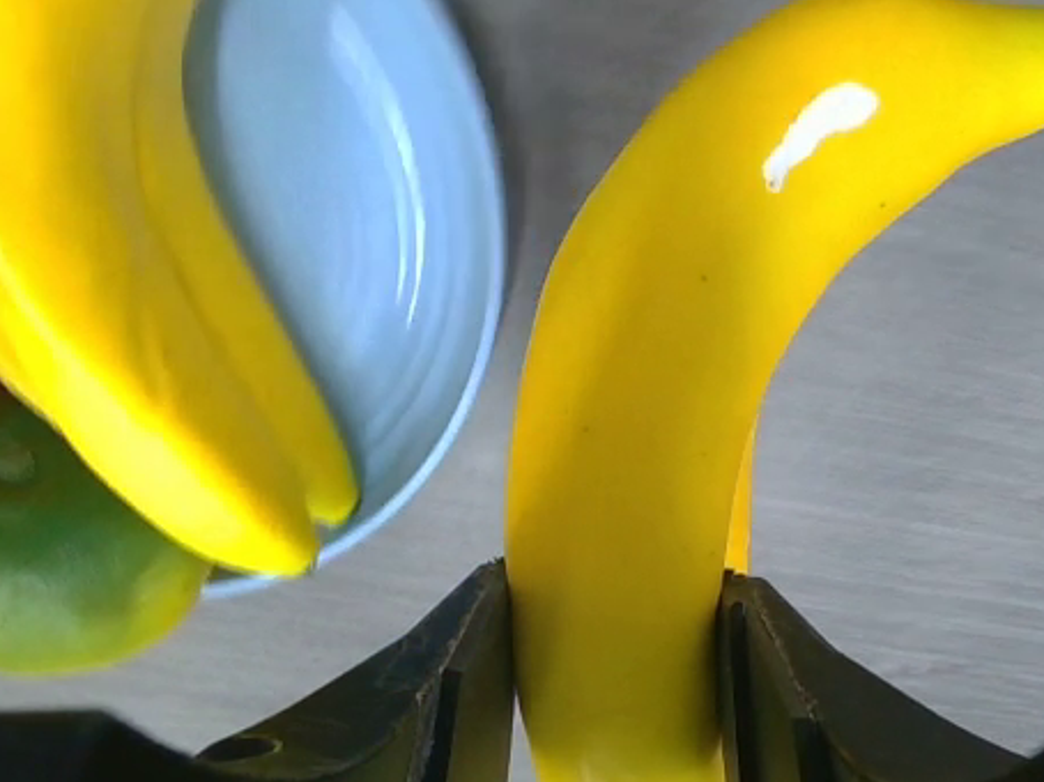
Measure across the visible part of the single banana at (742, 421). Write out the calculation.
Physical size ≈ 12.5 cm
Opposite edges: (540, 780), (979, 2)
Size in pixels = √((979 − 540)² + (780 − 2)²) = 893 px
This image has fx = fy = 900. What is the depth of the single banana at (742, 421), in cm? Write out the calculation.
Depth = focal length × physical size ÷ size in pixels = 900 × 12.5 ÷ 893 = 12.6 cm
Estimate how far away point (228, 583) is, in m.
0.246
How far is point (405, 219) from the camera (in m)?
0.233
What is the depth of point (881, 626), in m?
0.299
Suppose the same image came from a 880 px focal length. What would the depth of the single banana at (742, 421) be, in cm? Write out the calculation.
Depth = focal length × physical size ÷ size in pixels = 880 × 12.5 ÷ 893 = 12.3 cm
